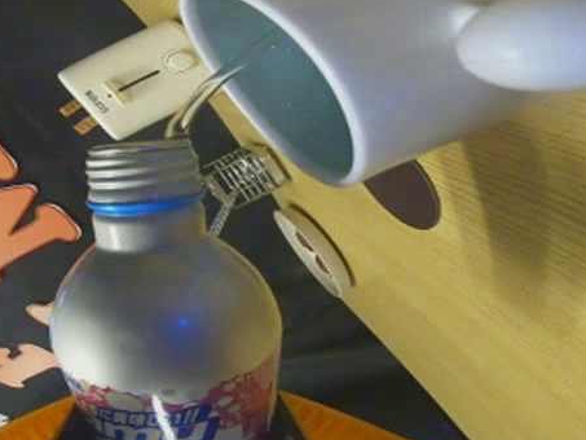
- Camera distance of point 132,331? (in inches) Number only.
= 3.4
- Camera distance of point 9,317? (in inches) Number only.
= 36.0
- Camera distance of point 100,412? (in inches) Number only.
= 3.6
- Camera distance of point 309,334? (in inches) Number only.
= 54.6
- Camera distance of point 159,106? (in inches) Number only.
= 17.5
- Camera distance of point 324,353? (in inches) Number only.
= 53.2
